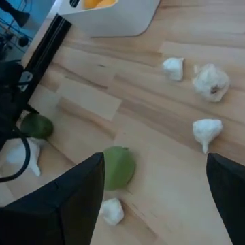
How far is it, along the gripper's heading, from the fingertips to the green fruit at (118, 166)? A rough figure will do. 6 in
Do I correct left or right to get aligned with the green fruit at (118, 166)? left
